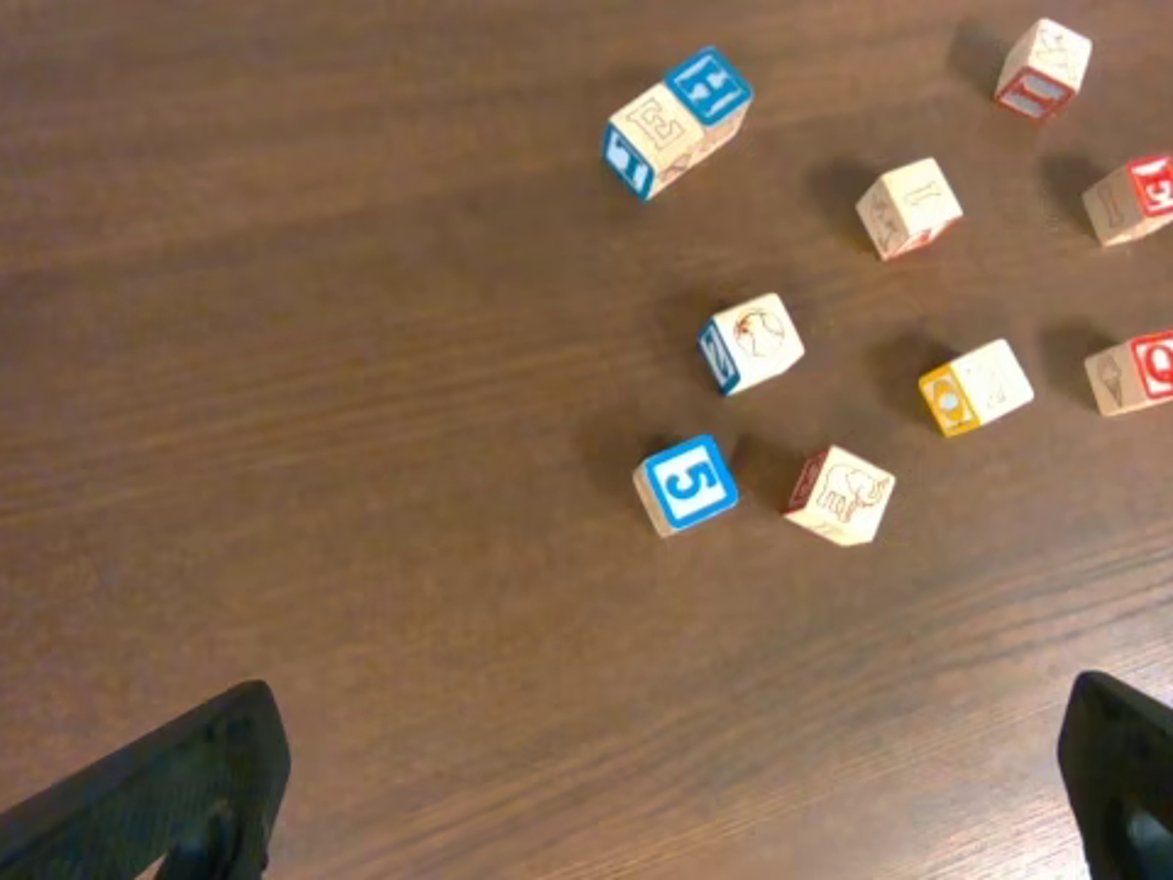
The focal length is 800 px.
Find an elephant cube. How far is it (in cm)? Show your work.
Position in the image: (841, 490)
Opposite edges: (821, 536), (860, 459)
Apparent size = √((860 - 821)² + (536 - 459)²) = 86 px
True size ≈ 3.5 cm
Depth = focal length × true size / apparent size = 800 × 3.5 / 86 = 32.6 cm
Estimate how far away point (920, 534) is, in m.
0.36
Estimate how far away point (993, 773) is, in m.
0.34
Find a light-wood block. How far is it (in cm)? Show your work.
Position in the image: (907, 209)
Opposite edges: (866, 229), (949, 187)
Apparent size = √((949 - 866)² + (229 - 187)²) = 93 px
True size ≈ 4.1 cm
Depth = focal length × true size / apparent size = 800 × 4.1 / 93 = 35.3 cm
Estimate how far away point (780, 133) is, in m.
0.39
